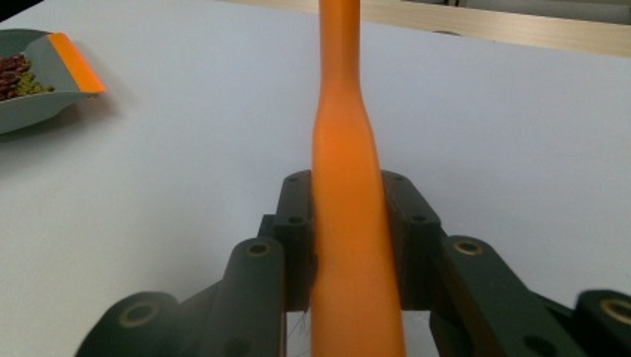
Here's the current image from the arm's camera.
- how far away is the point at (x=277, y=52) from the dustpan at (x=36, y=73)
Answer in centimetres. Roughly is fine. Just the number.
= 24
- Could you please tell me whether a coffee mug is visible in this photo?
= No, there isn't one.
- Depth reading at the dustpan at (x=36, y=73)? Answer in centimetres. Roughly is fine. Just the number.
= 32
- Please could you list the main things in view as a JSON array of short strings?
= ["long orange handle", "dark gripper fingers", "grey scoop with an orange edge", "dark red beans", "small green beans or grains", "white surface"]
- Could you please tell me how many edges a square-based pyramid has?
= A square-based pyramid has eight edges.
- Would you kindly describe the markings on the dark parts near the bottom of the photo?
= They have round, ring-like fittings, some of which look brass-coloured.
